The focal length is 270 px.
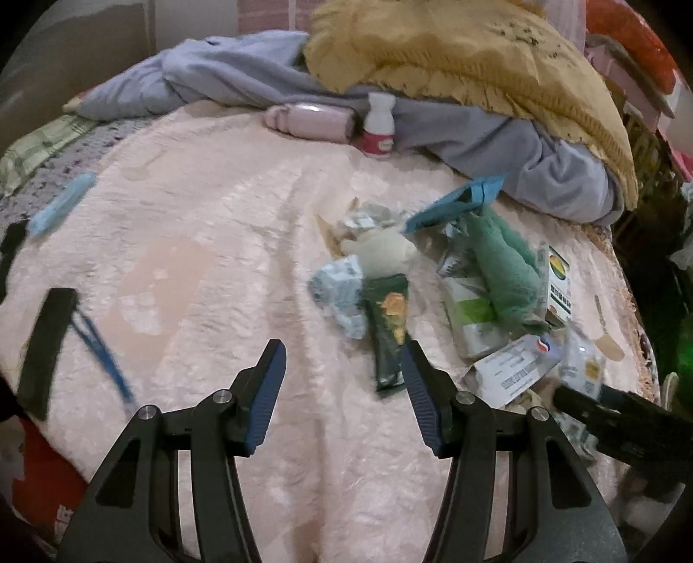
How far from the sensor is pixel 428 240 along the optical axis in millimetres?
290

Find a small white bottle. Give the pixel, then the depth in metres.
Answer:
(379, 125), 0.357 metres

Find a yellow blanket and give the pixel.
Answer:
[454, 47]

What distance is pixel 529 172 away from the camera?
276 millimetres

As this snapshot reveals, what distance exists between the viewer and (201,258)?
23.9 cm

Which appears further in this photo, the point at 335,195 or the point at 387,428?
the point at 335,195

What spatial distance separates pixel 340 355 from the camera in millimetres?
190

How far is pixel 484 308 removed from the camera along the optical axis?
0.215 metres

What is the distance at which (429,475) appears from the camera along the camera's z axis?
0.473 ft

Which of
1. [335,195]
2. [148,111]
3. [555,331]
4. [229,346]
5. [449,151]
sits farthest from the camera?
[148,111]

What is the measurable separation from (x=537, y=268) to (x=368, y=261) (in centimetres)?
16.5

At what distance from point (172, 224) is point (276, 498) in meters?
0.293

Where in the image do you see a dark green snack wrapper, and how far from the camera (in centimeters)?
[390, 329], 18.6 centimeters

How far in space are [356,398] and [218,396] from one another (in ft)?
0.400

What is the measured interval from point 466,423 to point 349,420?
4.80 inches

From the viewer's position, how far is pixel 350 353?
19.7 cm

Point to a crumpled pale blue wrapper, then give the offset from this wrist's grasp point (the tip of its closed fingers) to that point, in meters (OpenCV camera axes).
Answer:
(340,290), offset (-0.002, -0.029, 0.069)

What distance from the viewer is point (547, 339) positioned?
202 mm

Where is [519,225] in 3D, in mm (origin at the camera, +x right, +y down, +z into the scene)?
(258, -83, 321)

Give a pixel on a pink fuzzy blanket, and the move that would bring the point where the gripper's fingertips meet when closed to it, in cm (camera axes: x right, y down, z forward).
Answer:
(208, 242), offset (-14.1, -7.6, 12.2)

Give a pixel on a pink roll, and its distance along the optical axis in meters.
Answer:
(312,119), 0.377 meters

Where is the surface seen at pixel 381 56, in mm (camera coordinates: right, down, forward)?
(60, -351, 299)

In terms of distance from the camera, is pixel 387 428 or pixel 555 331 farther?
pixel 555 331
